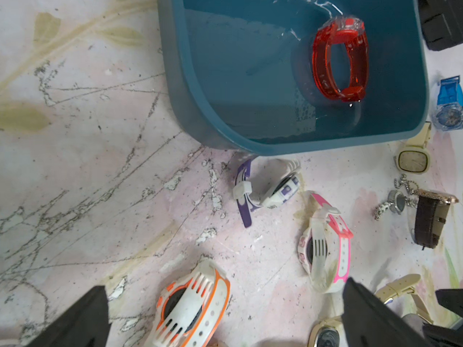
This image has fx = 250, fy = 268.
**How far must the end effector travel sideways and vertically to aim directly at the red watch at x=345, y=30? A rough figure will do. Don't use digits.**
Right: eleven centimetres; up: nine centimetres.

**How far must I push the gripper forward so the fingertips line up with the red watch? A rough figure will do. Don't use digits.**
Twenty centimetres.

